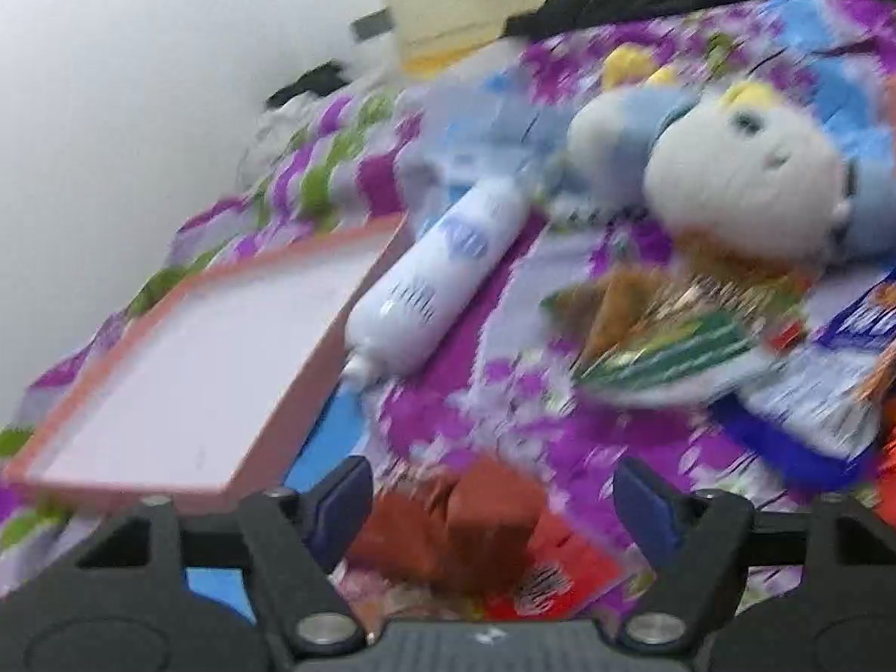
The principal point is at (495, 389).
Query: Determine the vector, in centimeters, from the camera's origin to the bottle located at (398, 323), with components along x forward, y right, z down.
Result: (34.5, -5.9, -0.5)
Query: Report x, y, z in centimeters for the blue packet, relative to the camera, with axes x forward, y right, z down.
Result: (20.7, 13.3, 3.5)
